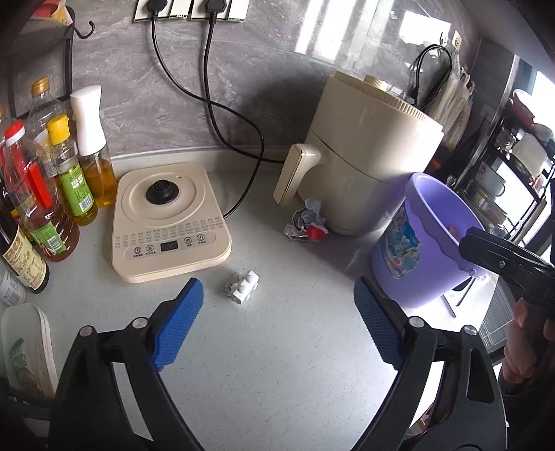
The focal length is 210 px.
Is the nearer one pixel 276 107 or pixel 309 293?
pixel 309 293

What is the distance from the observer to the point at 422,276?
0.24 metres

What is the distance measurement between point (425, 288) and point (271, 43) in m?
0.46

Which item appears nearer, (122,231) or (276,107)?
(122,231)

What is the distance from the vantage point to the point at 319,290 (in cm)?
29.4

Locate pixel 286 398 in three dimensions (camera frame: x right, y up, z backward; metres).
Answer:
(0.011, -0.199, -0.181)

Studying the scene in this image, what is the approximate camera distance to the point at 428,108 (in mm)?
474

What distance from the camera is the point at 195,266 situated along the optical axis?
0.25 m

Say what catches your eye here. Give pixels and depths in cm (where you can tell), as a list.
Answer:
- crumpled wrapper [307, 224]: 32.1 cm
- small white scrap [242, 287]: 24.5 cm
- purple bucket [416, 250]: 23.6 cm
- desk [278, 347]: 22.5 cm
- cream hotplate [167, 222]: 27.6 cm
- oil bottles [52, 187]

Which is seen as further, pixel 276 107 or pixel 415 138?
pixel 276 107

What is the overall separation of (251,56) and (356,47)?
0.757ft

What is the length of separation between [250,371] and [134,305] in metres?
0.16

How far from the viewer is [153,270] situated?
0.22 meters

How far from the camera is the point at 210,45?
24.2 centimetres

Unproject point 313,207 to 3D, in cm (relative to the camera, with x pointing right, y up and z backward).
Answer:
(5.5, 2.2, -31.9)

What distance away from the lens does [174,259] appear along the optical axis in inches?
9.50

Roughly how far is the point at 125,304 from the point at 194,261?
0.372 ft

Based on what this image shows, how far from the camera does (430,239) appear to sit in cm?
21.1
